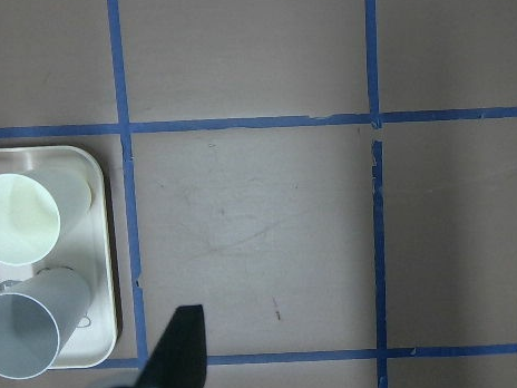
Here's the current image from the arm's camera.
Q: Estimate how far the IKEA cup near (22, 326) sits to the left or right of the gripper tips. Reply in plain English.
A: Around 27.8 cm left.
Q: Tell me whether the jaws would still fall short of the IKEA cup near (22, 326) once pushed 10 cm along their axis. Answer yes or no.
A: Yes.
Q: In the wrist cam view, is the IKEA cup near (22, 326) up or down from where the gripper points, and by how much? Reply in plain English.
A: Estimate: 15.1 cm down.
